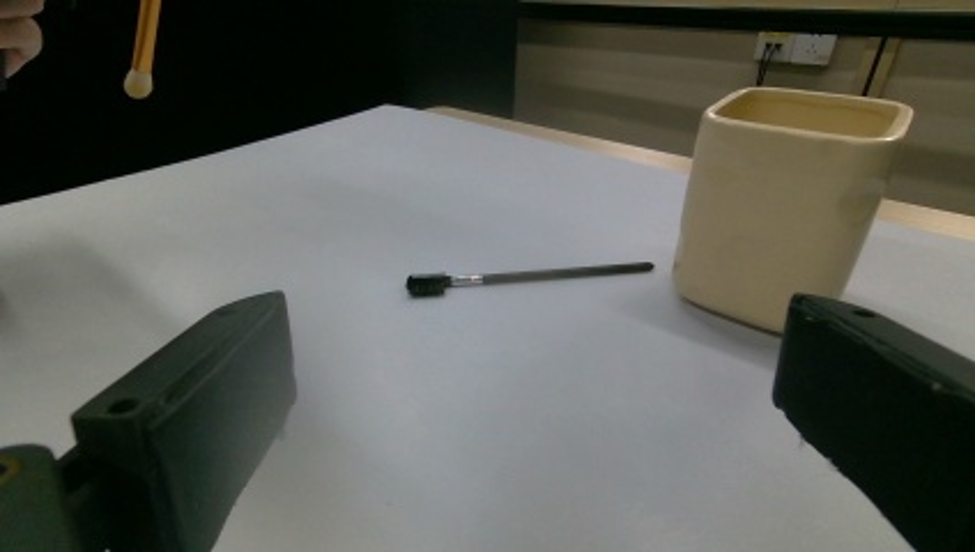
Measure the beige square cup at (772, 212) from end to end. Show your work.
True span: about 13.1 cm
Edge pixels: (734, 319), (815, 93)
Span in pixels = sqrt((815 - 734)^2 + (319 - 93)^2) = 240 px
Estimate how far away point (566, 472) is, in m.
0.206
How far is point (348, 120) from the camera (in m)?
0.669
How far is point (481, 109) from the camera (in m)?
1.377
